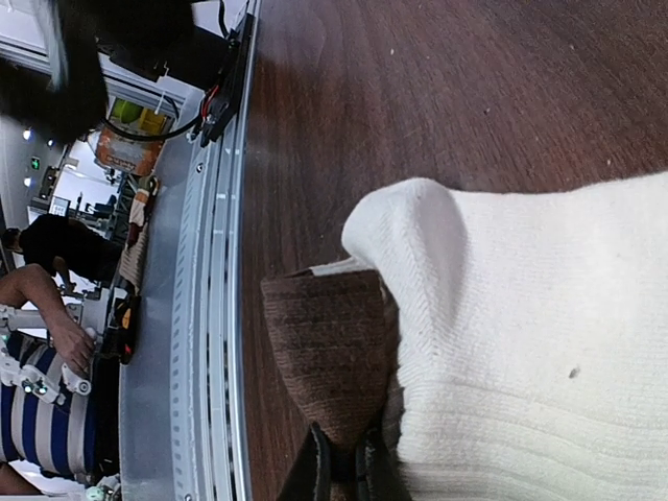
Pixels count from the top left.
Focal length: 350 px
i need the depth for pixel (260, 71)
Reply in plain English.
Looks like 26.9cm.
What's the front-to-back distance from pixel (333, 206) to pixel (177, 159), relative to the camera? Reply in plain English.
30.7cm farther.
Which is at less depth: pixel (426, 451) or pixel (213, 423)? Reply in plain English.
I'd say pixel (426, 451).
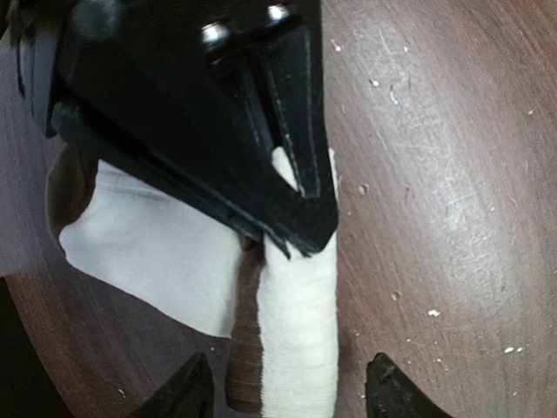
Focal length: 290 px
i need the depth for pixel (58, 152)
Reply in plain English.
Looks like 11.9cm.
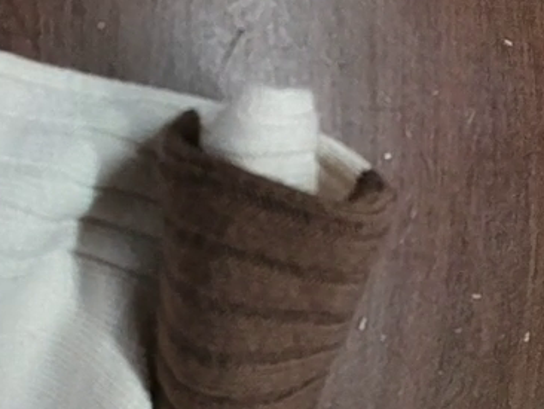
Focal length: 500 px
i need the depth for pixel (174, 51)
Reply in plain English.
Looks like 7.9cm.
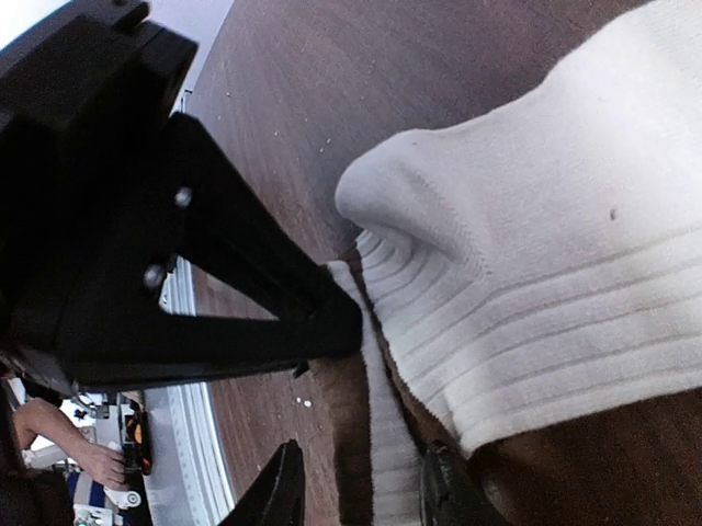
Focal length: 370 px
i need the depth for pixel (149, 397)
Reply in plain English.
Looks like 44.4cm.
